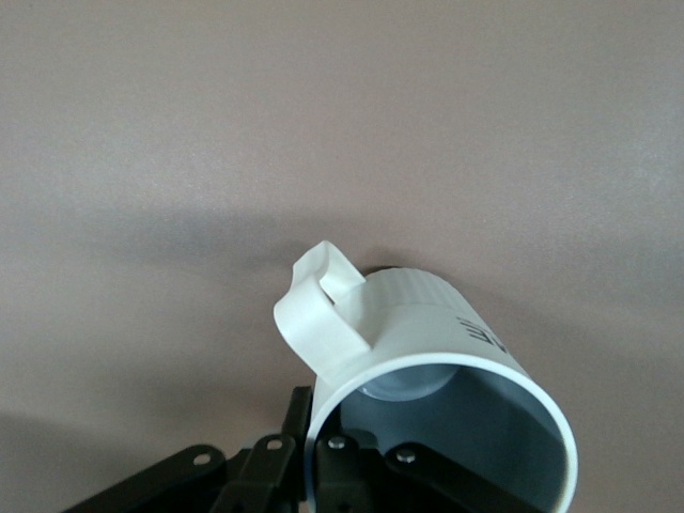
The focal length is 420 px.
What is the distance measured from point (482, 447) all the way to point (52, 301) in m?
0.25

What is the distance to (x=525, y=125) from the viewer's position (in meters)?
0.19

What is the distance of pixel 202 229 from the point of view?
0.741 feet

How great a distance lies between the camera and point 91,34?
0.743ft

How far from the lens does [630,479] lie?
201 mm

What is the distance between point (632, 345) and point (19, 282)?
1.120ft

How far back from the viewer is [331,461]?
0.354 feet

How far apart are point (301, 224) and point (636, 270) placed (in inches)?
6.39

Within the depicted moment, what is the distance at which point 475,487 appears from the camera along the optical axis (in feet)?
0.31

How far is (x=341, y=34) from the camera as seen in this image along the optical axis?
20.3 centimetres

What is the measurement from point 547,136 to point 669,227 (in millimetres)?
69

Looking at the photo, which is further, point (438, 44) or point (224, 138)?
point (224, 138)

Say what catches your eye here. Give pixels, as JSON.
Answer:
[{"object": "cup", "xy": [428, 362]}]

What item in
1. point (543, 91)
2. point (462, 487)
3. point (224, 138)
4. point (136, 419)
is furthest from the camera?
point (136, 419)

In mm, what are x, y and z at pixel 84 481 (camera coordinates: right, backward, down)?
(-162, -256, 140)

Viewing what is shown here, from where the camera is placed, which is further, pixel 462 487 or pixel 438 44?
pixel 438 44

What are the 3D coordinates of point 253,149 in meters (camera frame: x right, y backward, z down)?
(-0.048, -0.216, -0.057)

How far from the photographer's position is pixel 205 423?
23.7cm
